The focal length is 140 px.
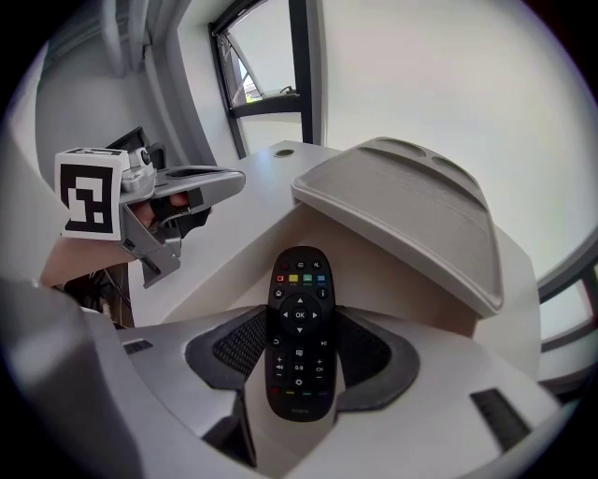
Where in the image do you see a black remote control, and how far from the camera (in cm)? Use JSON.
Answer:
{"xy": [299, 341], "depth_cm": 9.6}

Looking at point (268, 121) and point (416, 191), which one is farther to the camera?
point (268, 121)

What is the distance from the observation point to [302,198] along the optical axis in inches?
4.58

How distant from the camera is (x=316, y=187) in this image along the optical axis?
117mm

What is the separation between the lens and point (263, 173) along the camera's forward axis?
1.053 feet

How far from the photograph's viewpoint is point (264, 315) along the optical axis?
0.101 metres

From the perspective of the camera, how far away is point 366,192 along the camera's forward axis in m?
0.110

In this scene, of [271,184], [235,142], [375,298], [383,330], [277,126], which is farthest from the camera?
[235,142]

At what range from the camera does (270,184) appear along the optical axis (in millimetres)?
284

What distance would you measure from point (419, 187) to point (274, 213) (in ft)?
0.647

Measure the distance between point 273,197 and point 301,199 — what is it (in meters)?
0.152

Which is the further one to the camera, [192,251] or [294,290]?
[192,251]

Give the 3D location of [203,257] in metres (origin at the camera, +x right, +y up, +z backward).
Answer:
(-0.147, -0.030, -0.184)

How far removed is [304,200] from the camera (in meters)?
0.116

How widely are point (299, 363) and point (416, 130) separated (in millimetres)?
767

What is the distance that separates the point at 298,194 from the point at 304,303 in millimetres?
89

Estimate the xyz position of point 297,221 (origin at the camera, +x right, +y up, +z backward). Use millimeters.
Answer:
(-4, 17, -147)

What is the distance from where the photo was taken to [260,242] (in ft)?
0.407

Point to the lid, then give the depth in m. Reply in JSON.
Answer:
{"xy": [402, 207], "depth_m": 0.096}
